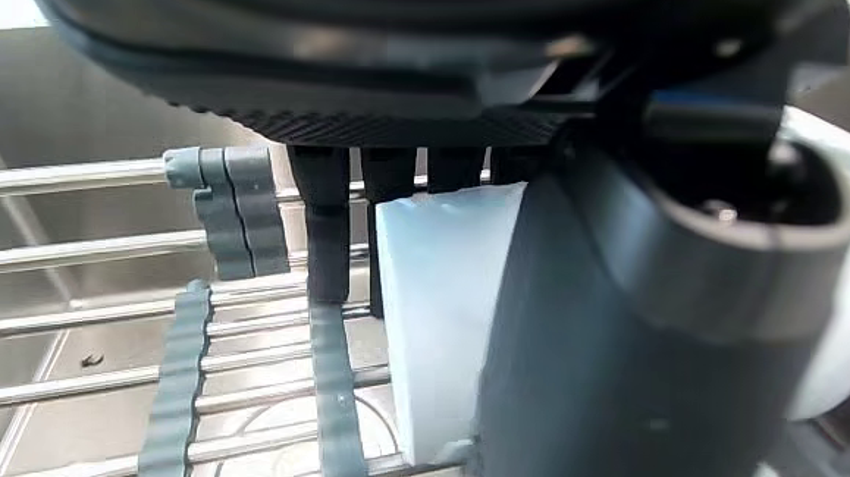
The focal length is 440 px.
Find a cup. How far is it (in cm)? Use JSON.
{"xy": [447, 320], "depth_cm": 8.2}
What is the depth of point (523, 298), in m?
0.06
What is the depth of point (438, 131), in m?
0.07
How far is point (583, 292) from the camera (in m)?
0.05
